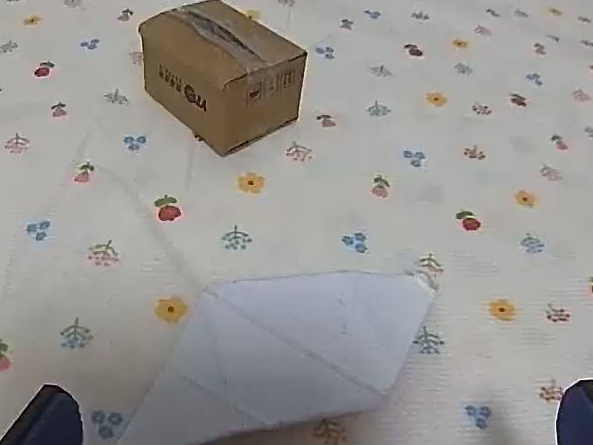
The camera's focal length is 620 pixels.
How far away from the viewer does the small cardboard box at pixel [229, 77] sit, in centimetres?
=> 16.6 centimetres
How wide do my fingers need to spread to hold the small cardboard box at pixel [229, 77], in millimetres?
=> 38 millimetres
